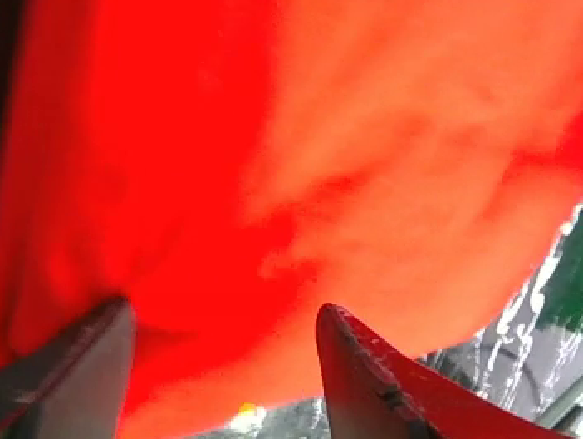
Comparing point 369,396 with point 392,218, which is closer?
point 369,396

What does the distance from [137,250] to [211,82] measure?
0.039 metres

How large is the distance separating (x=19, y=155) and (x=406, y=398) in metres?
0.082

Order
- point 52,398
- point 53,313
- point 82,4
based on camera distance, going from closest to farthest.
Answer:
point 52,398 → point 82,4 → point 53,313

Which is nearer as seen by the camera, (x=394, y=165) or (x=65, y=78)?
(x=65, y=78)

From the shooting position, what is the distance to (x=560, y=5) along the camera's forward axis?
0.721 ft

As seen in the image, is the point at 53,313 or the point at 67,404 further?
the point at 53,313

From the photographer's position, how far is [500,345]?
41.5cm

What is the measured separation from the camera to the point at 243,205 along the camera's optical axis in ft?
0.504

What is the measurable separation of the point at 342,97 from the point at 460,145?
0.062 meters

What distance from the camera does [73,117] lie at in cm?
11.6

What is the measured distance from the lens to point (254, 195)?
0.509 ft

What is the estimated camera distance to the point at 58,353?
0.103 metres

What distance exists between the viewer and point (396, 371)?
0.339ft

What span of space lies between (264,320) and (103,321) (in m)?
0.059

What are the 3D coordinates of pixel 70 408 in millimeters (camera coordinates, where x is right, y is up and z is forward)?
(-34, -29, 97)

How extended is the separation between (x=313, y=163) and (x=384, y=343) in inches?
2.37

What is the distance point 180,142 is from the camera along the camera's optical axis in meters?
0.133

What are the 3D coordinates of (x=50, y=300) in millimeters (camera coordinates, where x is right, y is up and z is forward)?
(-49, -17, 128)

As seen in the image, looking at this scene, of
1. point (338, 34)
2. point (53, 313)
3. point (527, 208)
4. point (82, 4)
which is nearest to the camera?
point (82, 4)

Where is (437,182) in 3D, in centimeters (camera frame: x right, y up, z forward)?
(4.5, 1.2, 20.9)

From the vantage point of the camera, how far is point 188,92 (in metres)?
0.129

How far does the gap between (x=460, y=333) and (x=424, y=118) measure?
4.79 inches
